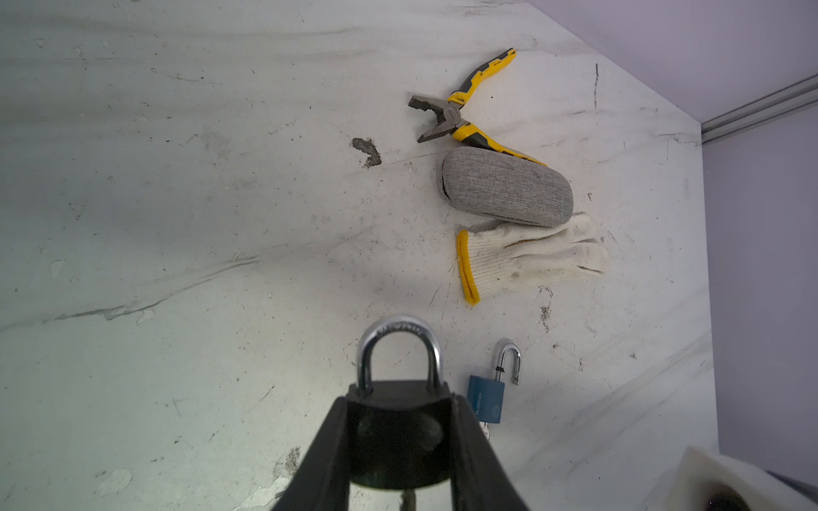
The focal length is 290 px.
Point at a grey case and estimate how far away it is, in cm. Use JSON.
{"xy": [498, 185], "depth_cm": 27.5}
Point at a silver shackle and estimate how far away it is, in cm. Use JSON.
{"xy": [387, 327], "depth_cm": 8.6}
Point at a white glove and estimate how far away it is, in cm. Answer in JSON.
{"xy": [512, 258], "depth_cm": 29.6}
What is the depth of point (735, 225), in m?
0.489
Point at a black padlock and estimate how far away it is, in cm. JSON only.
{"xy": [398, 417], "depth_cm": 7.8}
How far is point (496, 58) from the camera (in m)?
0.328
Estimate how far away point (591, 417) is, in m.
0.330
